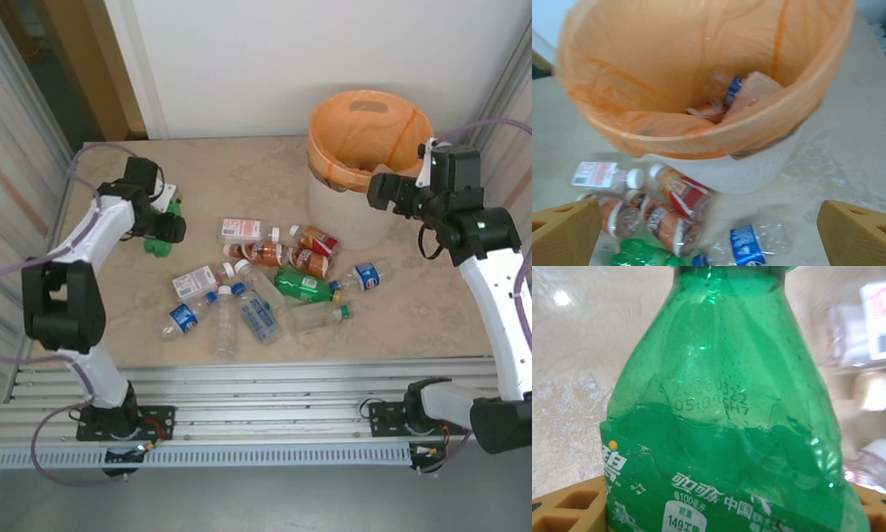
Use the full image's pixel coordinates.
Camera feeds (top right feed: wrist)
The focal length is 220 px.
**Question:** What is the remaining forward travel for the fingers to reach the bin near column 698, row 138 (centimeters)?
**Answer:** 5.3 cm

